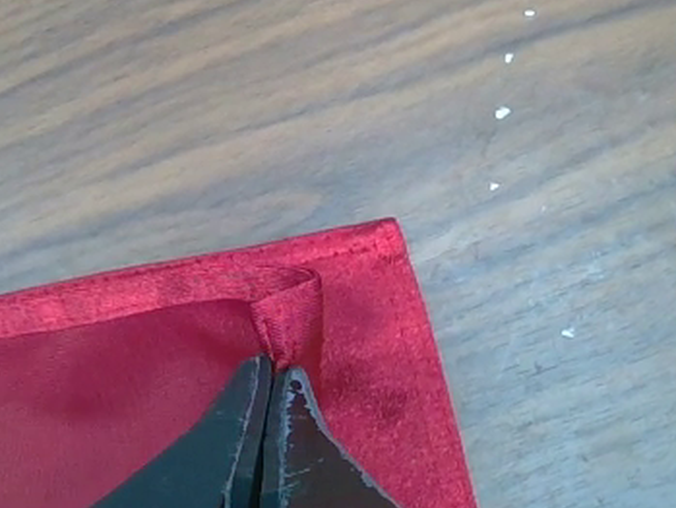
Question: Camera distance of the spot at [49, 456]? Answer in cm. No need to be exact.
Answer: I'd say 18 centimeters.

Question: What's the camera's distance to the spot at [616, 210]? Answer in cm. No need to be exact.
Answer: It's roughly 18 centimeters from the lens.

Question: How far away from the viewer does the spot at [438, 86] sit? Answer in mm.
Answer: The depth is 187 millimeters.

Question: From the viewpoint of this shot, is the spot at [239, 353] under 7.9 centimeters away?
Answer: no

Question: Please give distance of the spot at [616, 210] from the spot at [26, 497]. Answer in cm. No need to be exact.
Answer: 16 centimeters or so.

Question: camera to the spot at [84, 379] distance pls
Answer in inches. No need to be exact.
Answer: Depth: 7 inches.

